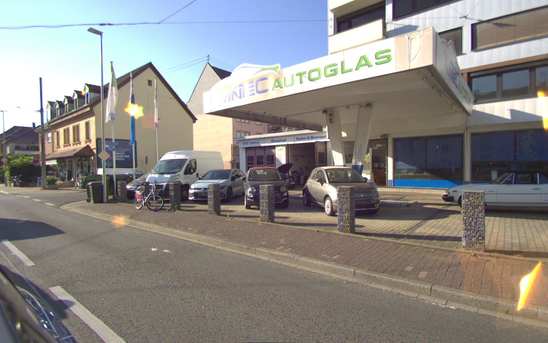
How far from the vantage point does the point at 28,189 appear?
30.0 metres

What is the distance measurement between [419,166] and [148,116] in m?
27.5

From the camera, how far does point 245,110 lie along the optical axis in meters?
12.1

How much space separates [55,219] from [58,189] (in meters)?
23.2

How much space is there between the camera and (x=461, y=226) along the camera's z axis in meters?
6.77

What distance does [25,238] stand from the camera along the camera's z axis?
6.92 meters

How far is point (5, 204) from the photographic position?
1529 centimetres

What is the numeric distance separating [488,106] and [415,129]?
124 inches

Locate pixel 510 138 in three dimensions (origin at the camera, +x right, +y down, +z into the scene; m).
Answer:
(11.13, -1.45, 13.18)

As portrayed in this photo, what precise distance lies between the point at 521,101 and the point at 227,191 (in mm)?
13258

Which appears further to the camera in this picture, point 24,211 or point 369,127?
point 24,211

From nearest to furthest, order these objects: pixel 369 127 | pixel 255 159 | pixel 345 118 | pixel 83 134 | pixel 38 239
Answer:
pixel 38 239 → pixel 369 127 → pixel 345 118 → pixel 255 159 → pixel 83 134

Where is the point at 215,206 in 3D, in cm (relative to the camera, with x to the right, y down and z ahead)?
(-175, 113, 921)

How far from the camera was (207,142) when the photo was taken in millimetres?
44654

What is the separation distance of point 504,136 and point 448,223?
932 cm

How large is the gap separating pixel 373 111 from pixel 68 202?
57.1 feet

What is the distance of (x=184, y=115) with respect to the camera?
1384 inches

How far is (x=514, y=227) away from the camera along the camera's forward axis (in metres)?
6.46

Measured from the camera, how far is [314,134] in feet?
66.5

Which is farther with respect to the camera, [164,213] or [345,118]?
[345,118]

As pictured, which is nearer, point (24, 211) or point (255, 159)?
point (24, 211)

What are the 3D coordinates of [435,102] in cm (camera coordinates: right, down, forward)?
(684, -272, 1174)

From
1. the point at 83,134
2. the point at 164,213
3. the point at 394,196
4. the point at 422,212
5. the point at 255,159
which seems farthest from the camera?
the point at 83,134
